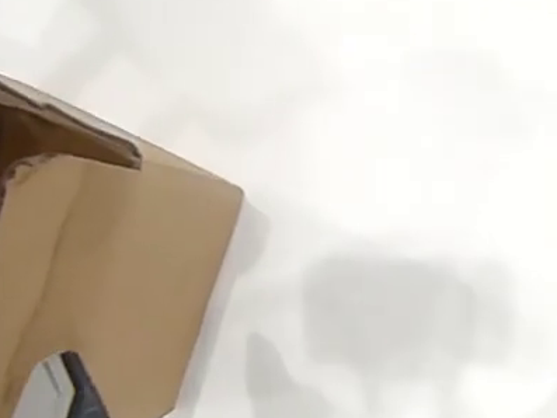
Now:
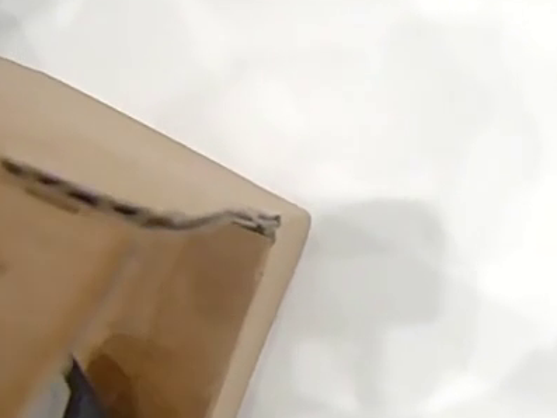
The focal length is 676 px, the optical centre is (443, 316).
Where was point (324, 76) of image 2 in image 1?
[260, 84]
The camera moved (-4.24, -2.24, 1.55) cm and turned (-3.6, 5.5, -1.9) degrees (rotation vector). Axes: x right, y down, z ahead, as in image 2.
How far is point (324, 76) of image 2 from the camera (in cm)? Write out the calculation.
Match in image 1: (260, 84)
Lens distortion: small
Corrected for the turn = (260, 84) rotated by (3.6, -5.5, 1.9) degrees = (192, 20)
Shift in x = 192 − 324 = -132 px
Pixels from centre = 192 − 443 = -251 px
Depth = (focal length × move right − pixels from centre × move ahead) ÷ shift = (676 × (-4.24) − (-251) × 1.55) ÷ (-132) = (-2866.24 − (-389.05)) ÷ (-132) = -2477.19 ÷ (-132) = 18.8 cm
